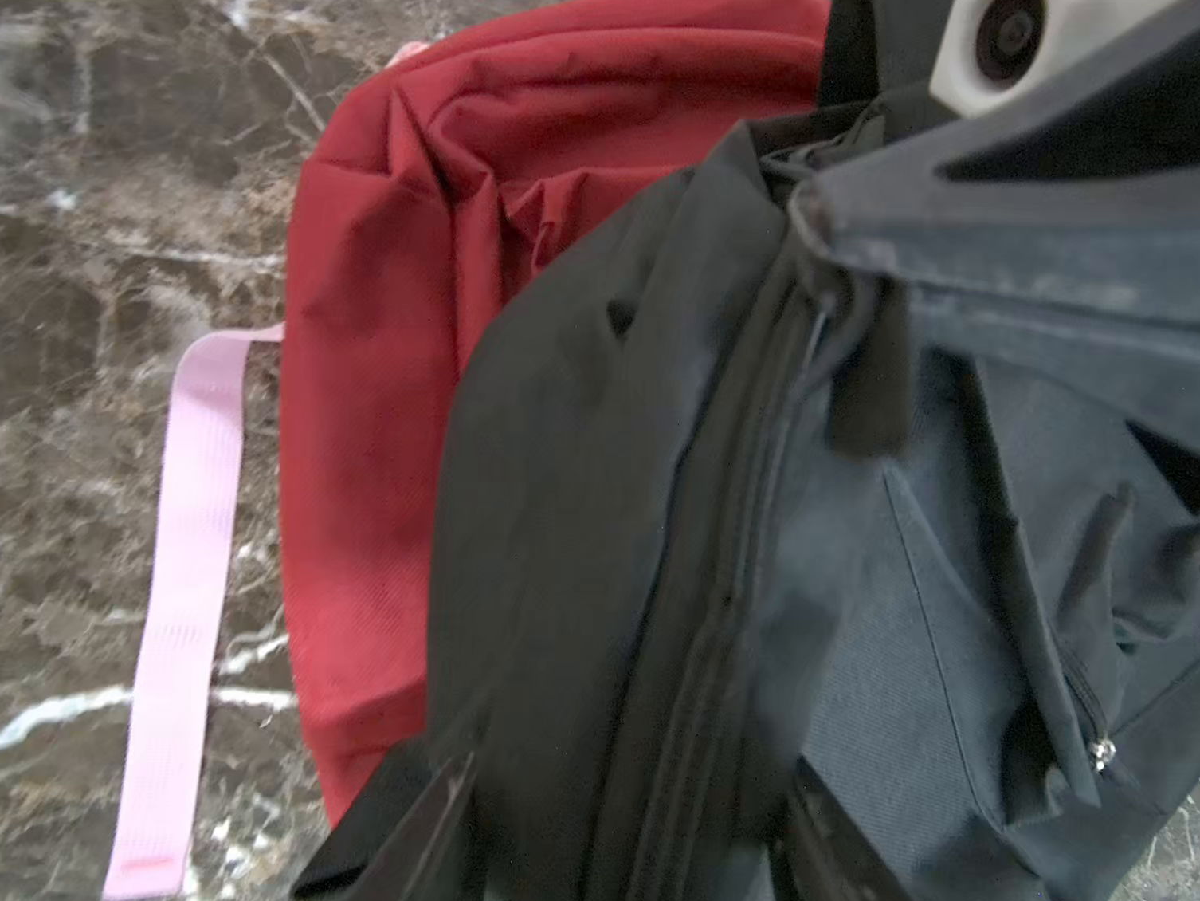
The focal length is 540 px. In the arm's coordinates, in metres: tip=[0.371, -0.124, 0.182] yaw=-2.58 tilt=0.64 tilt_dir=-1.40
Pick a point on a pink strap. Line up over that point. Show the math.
Pink strap: pixel (179, 611)
Spot straight below the gripper: (530, 627)
Offset right in the picture ≈ -0.146 m
Offset up in the picture ≈ 0.013 m
Picture right, in the arm's axes = (cos(yaw), sin(yaw)) = (cos(-2.58), sin(-2.58)) = (-0.846, -0.533)
Picture up, in the arm's axes = (-sin(yaw), cos(yaw)) = (0.533, -0.846)
Move = offset right × picture right + offset up × picture up = -0.146 × (-0.846, -0.533) + 0.013 × (0.533, -0.846) = (0.130, 0.067) m
New position = tip + move = (0.371, -0.124) + (0.130, 0.067) = (0.501, -0.057) m
Length of the move = √(0.130² + 0.067²) = 0.146 m
Lined up before moving (within 0.02 m)? 0.146 ≥ 0.02, so no
